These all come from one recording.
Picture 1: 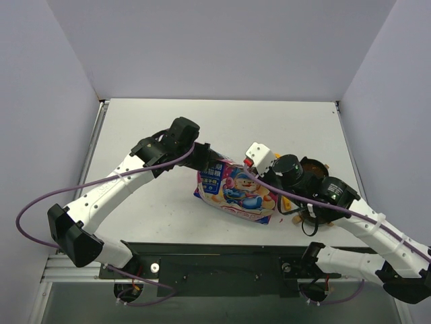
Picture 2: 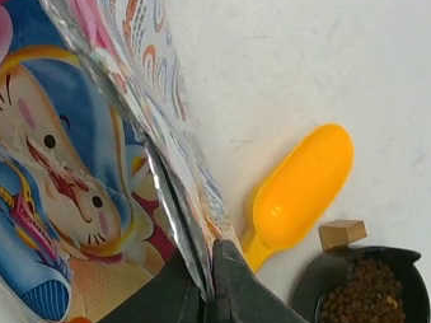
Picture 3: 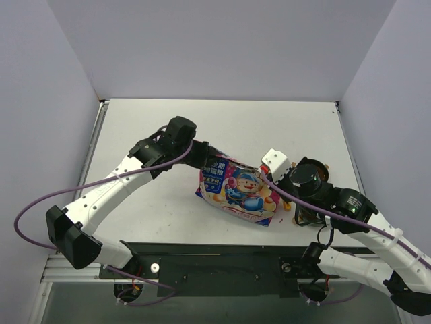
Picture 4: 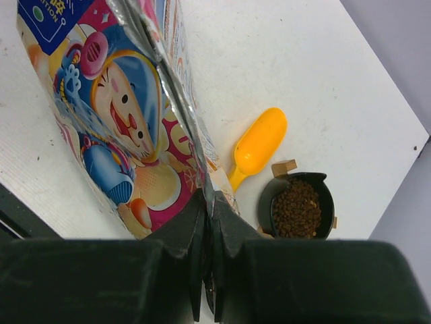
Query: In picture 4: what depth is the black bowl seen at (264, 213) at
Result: Roughly 431 millimeters.
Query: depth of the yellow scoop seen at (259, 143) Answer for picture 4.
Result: Roughly 424 millimeters.
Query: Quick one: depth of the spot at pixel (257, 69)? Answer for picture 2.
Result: Roughly 465 millimeters.
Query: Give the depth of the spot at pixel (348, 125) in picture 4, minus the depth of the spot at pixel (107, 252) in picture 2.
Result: 360 millimeters.
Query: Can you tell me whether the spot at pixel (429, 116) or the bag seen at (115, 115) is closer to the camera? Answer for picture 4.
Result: The bag seen at (115, 115).
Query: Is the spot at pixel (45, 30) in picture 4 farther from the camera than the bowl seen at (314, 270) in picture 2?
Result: No.
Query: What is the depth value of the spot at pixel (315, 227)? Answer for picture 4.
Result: Roughly 460 millimeters.
